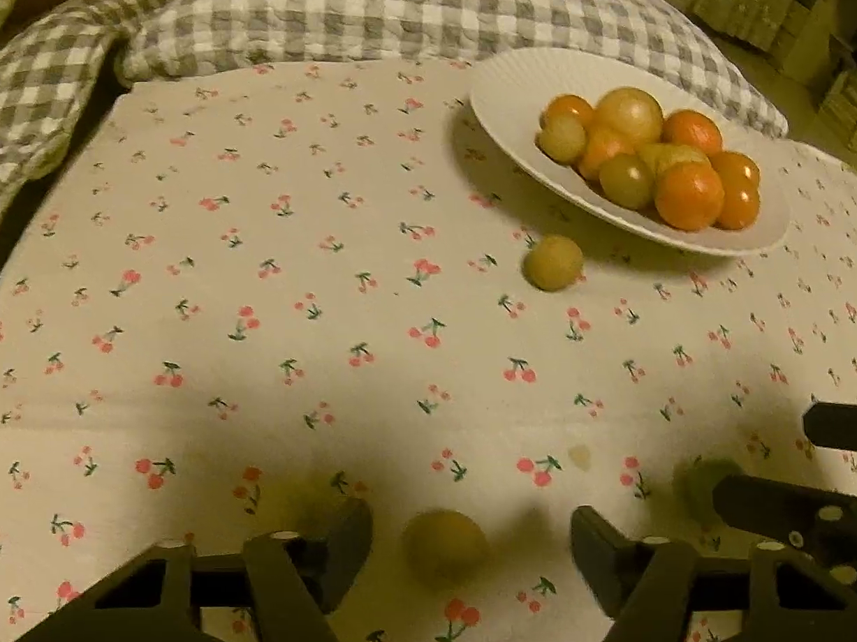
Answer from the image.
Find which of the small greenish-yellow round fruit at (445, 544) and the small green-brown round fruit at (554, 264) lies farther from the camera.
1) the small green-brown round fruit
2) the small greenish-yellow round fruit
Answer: 1
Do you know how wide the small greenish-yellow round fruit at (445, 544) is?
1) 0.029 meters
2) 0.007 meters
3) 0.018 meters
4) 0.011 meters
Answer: 1
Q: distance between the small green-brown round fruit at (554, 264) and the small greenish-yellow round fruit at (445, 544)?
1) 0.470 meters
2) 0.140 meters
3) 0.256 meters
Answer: 2
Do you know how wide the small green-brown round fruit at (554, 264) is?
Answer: 0.029 meters.
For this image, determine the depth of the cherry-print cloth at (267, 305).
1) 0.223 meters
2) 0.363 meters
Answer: 1
